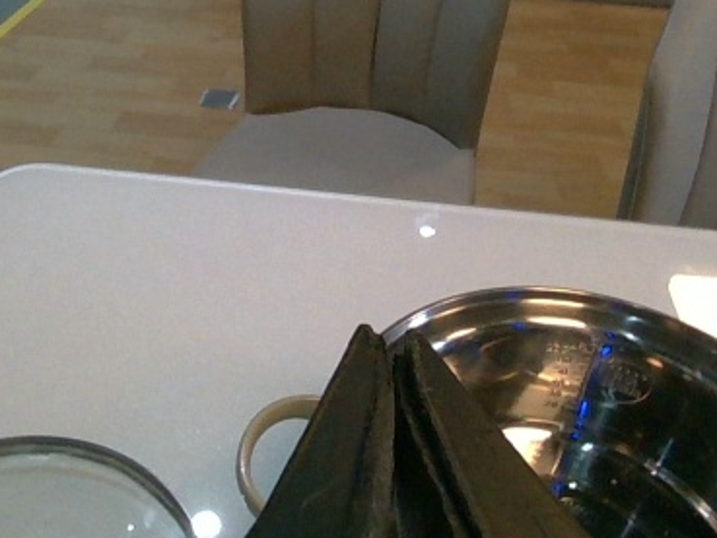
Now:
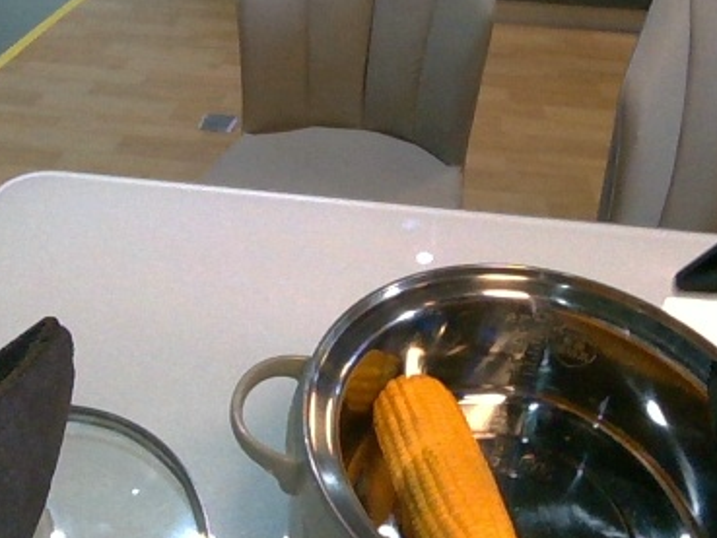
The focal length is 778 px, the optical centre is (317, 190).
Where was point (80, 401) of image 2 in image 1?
[69, 431]
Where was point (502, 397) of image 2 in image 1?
[546, 433]
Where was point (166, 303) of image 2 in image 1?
[165, 312]
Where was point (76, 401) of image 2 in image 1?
[65, 432]
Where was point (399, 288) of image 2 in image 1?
[431, 314]
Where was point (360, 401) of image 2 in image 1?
hidden
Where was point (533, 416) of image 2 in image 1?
[586, 459]
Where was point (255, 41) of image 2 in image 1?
[258, 17]
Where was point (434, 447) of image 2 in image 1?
hidden
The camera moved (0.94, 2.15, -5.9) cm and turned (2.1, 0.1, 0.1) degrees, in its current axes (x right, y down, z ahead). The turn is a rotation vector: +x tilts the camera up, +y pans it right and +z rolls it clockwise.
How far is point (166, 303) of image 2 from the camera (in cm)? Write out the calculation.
Same point in image 1: (165, 312)
Lens distortion: small
With the camera's turn undone = (165, 312) rotated by (-2.1, -0.1, -0.1) degrees = (163, 342)
Shift in y = 342 - 303 = 39 px
Pixels from centre = 342 - 190 = 152 px
Depth = (focal length * move down - pixels from centre * move ahead) / shift = (778 * 2.15 - 152 * (-5.9)) / 39 = (1672.7 - (-896.8)) / 39 = 2569.5 / 39 = 65.9 cm
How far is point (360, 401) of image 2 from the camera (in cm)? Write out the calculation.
Same point in image 1: hidden, so can't triangulate
Depth by eye ≈ 42.7 cm
